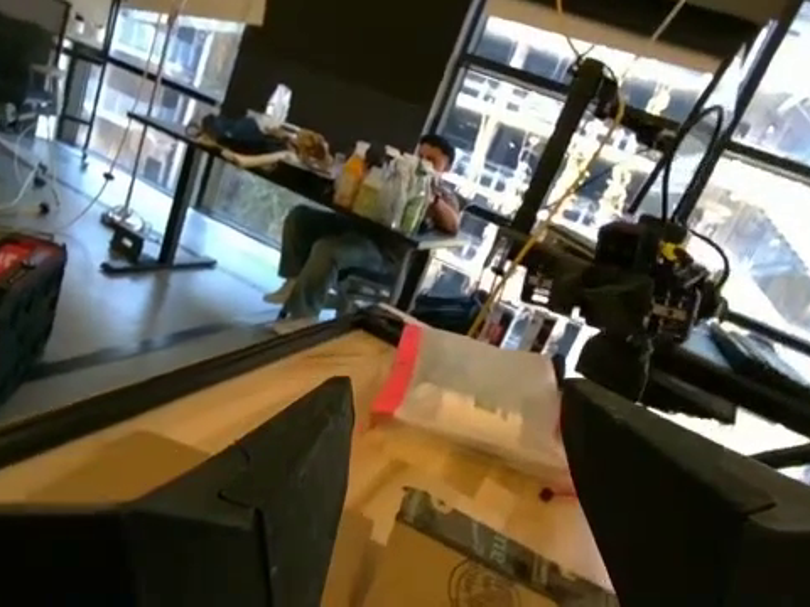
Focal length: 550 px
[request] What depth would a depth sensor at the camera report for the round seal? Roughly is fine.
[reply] 36 cm
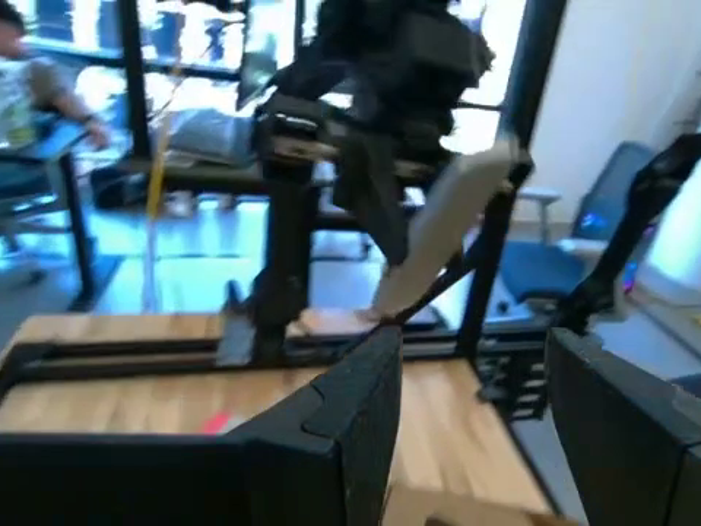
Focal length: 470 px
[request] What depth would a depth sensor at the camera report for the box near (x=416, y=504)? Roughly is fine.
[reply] 32 cm
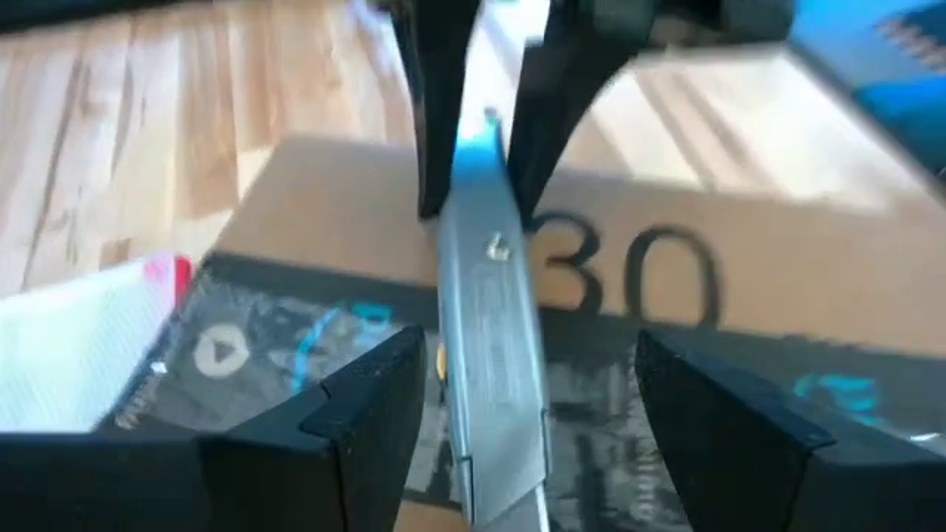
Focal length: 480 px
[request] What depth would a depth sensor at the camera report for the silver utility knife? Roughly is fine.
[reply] 14 cm
